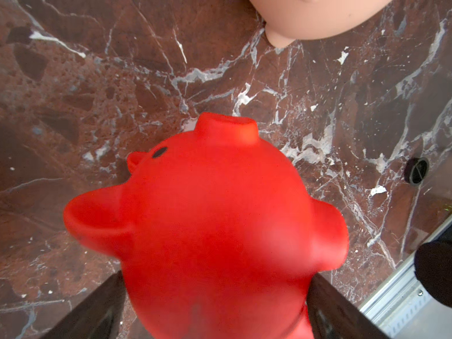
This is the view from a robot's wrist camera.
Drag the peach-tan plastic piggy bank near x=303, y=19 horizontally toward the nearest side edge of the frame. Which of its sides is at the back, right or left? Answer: Left
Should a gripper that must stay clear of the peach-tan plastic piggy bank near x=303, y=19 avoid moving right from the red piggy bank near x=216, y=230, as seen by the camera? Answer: Yes
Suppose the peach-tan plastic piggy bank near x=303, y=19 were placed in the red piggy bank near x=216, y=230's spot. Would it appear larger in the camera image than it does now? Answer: Yes
